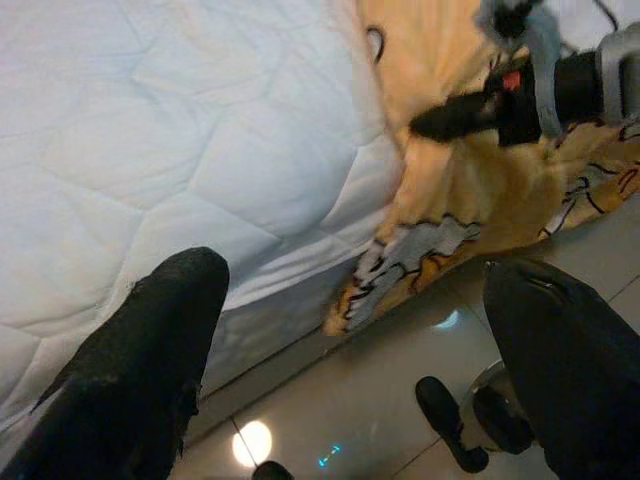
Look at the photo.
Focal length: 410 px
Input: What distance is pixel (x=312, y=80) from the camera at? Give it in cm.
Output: Approximately 35.3 centimeters.
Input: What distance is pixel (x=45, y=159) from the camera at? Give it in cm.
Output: Approximately 30.6 centimeters.
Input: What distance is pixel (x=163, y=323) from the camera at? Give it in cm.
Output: Approximately 6.8 centimeters.
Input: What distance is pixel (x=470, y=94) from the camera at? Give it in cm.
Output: Approximately 31.9 centimeters.
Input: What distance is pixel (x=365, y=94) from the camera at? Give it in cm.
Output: Approximately 35.5 centimeters.
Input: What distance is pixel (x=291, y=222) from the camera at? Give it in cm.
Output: Approximately 33.8 centimeters.
